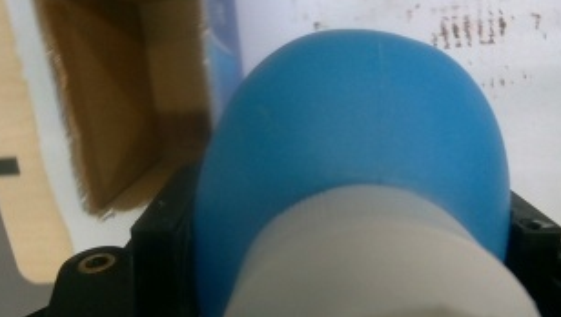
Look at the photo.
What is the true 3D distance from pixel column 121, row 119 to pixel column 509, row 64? Approximately 36.9 cm.
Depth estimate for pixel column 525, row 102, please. Approximately 39.7 cm.
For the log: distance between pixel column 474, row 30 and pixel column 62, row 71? Approximately 36.0 cm.
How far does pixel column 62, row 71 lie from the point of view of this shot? Approximately 25.0 cm.
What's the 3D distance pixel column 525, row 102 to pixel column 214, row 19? Approximately 32.7 cm.
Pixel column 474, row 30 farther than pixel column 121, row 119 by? Approximately 5.7 cm.
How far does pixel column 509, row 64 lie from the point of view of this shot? Approximately 38.9 cm.
